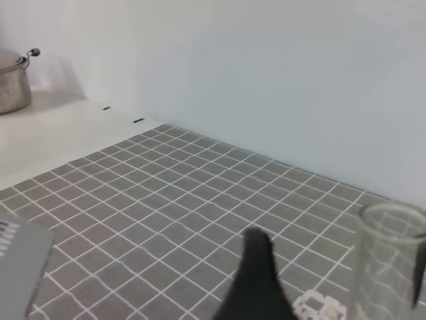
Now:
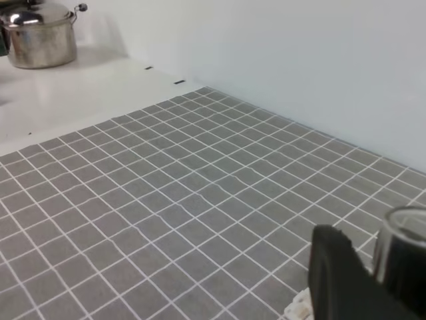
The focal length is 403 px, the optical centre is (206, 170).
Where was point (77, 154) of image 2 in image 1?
[32, 202]
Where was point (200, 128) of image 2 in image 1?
[161, 166]
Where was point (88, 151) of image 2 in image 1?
[45, 199]
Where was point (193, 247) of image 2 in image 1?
[157, 292]
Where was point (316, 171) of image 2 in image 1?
[277, 201]
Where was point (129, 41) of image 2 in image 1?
[85, 83]
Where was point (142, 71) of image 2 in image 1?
[99, 112]
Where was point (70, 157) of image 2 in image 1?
[25, 206]
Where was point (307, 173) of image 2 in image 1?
[269, 204]
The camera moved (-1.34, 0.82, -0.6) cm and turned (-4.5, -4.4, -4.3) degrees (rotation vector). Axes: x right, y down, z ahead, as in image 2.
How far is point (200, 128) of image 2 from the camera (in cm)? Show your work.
In image 1: (161, 166)
Lens distortion: small
Corrected for the turn = (161, 166) rotated by (4.5, 4.4, 4.3) degrees = (194, 132)
Parallax in x = 194 - 200 = -6 px, too small to triangulate
Estimated depth ~ 82.5 cm
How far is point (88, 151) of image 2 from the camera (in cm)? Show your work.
In image 1: (45, 199)
Lens distortion: small
Corrected for the turn = (45, 199) rotated by (4.5, 4.4, 4.3) degrees = (80, 156)
Parallax in x = 80 - 88 = -8 px, too small to triangulate
Estimated depth ~ 74.7 cm
